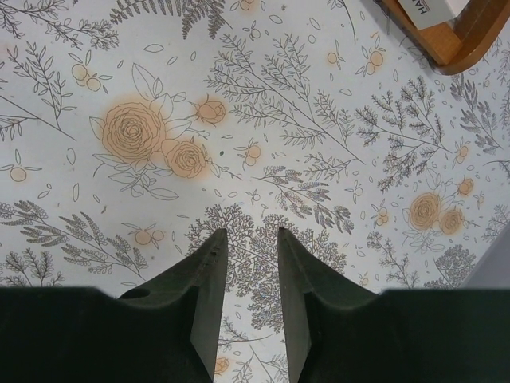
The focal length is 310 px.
If you stood in front of the camera looking at it, would the floral cloth at (163,123) be on your right? yes
To get rid of the part of the white box at (425,13) with a single half-width crop, which side should I cut away, right or left? right
